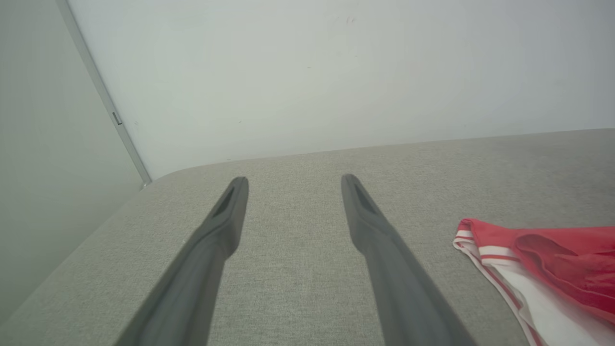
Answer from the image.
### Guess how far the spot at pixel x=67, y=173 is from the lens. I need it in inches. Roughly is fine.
roughly 20 in

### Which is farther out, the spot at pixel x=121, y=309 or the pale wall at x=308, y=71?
the pale wall at x=308, y=71

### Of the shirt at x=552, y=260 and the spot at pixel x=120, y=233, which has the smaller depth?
the shirt at x=552, y=260

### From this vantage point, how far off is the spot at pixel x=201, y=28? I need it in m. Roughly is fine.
roughly 0.56 m

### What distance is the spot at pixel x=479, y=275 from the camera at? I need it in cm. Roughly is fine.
roughly 21 cm

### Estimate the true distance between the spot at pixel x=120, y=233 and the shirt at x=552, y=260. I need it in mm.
roughly 510 mm

